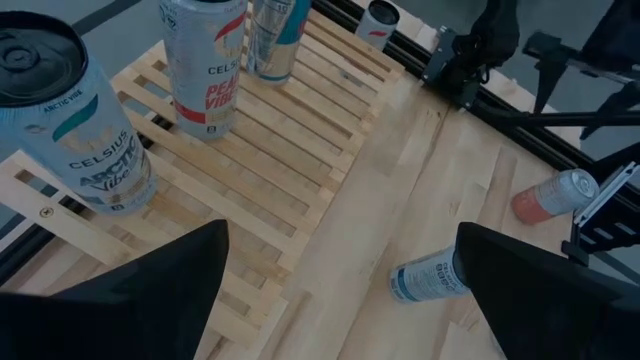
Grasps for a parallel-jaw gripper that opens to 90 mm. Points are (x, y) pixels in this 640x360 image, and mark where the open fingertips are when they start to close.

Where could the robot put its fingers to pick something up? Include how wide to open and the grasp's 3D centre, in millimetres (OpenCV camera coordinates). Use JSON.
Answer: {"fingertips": [[553, 169], [582, 213]], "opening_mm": 86, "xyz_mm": [423, 13, 552]}

